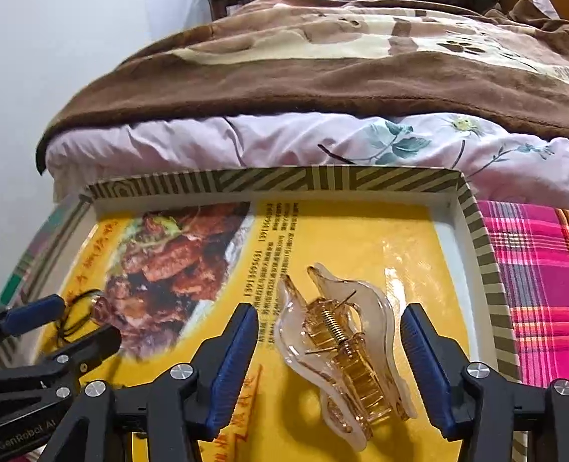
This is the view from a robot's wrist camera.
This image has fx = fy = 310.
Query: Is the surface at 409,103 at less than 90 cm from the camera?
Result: yes
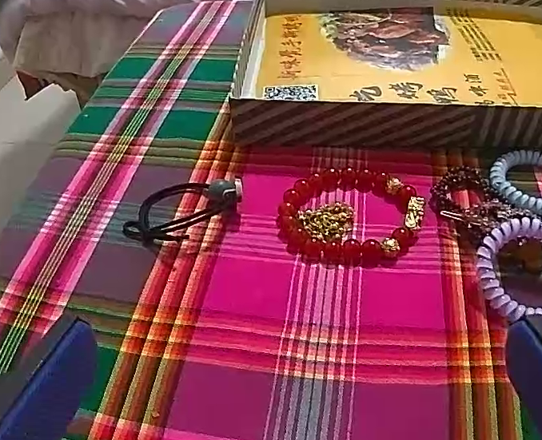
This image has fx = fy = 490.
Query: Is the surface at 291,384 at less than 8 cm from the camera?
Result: no
